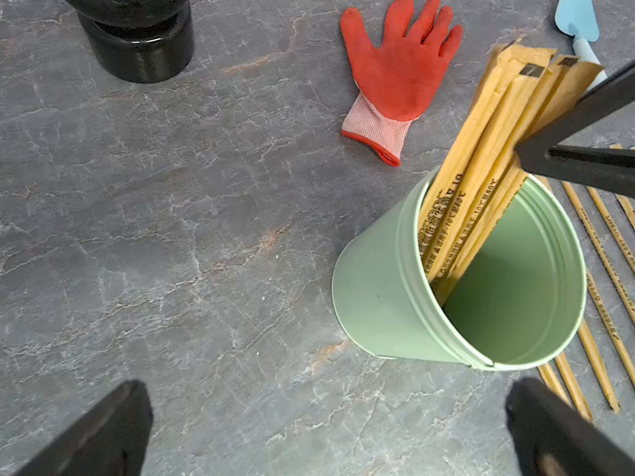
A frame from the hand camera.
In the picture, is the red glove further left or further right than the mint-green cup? left
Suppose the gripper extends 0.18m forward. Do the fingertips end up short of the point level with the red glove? yes
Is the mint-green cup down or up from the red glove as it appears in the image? down
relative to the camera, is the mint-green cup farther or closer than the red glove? closer
